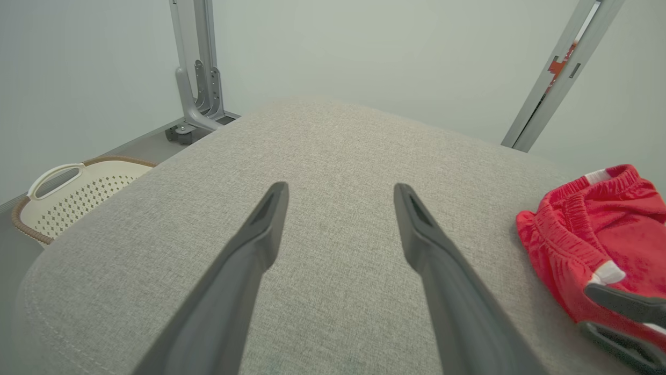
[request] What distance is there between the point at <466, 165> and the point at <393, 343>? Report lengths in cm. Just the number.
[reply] 26.1
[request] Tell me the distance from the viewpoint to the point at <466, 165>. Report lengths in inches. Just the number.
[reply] 14.0
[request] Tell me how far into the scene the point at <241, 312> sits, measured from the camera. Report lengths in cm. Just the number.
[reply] 6.7
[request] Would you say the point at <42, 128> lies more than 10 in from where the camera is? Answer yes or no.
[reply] yes
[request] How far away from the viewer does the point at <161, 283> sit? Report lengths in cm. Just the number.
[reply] 19.4
